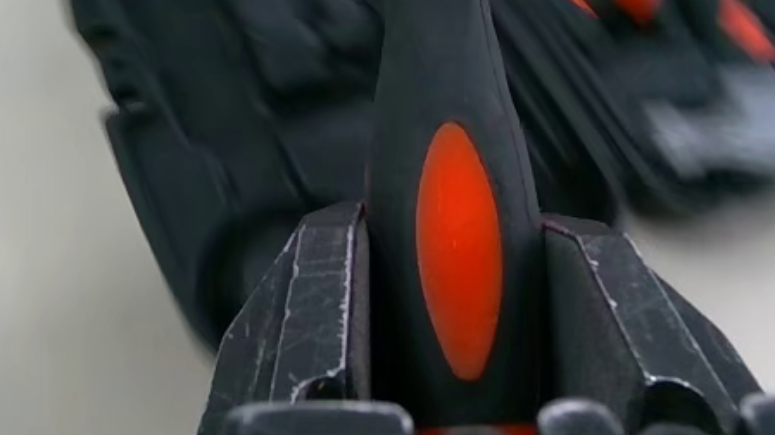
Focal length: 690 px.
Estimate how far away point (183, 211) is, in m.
0.206
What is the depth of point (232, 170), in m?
0.224
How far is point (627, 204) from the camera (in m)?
0.232
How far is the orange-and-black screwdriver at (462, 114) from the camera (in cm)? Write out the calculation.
True size ~ 1.9 cm
Endpoints: (377, 114), (516, 114)
Size in pixels = 516 - 377 = 139 px
Depth = focal length * true size / size in pixels = 690 * 1.9 / 139 = 9.4 cm
